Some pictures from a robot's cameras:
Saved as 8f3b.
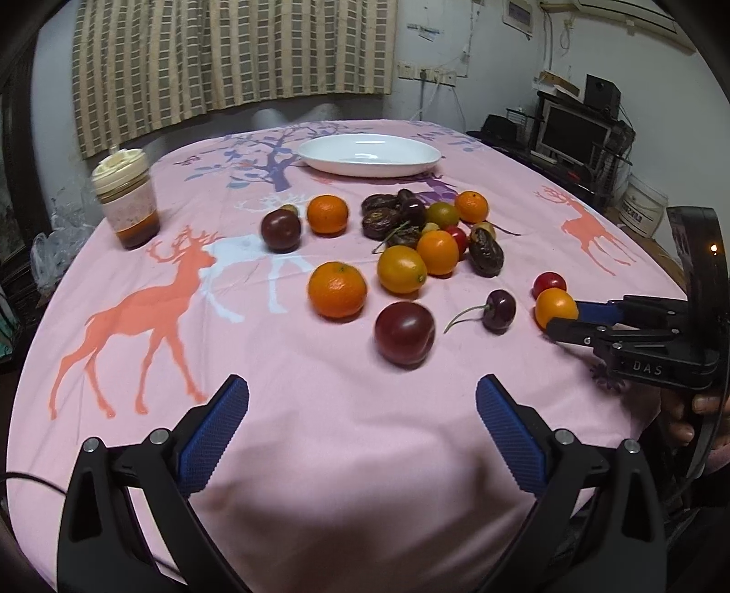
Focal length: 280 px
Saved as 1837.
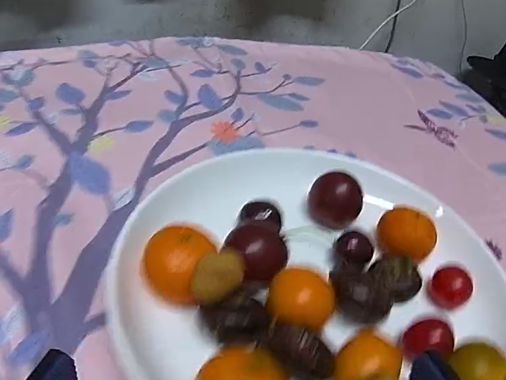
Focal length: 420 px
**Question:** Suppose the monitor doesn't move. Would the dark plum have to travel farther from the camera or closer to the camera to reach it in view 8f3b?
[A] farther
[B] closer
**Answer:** [A] farther

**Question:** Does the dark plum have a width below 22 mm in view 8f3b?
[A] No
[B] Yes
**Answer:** [A] No

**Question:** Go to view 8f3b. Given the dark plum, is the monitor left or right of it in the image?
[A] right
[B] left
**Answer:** [A] right

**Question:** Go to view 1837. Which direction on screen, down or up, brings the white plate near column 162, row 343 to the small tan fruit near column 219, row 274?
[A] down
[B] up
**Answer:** [B] up

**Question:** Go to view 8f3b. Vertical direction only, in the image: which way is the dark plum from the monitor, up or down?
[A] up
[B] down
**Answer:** [B] down

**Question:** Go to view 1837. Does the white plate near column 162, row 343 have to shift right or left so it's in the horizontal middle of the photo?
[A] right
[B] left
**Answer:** [A] right

